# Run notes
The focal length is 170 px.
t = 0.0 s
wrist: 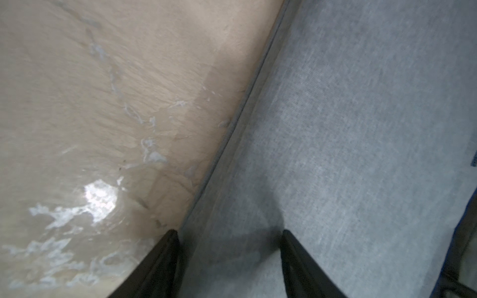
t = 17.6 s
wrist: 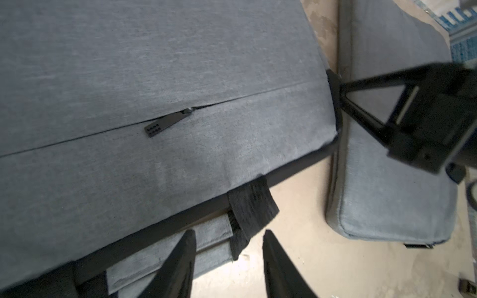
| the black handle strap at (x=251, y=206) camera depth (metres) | 0.148 |
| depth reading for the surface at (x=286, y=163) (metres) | 0.164 |
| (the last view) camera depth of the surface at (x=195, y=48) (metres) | 0.142 |
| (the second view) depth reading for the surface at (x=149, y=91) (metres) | 0.126 |
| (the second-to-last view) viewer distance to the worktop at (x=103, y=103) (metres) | 0.087 |
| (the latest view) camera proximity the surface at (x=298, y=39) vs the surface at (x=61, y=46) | surface at (x=61, y=46) |
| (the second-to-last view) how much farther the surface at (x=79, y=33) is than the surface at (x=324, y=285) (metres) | 0.021 |
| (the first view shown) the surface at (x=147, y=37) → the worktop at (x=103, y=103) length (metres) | 0.041 |
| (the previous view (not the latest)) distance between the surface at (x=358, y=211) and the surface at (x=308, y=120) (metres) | 0.064 |
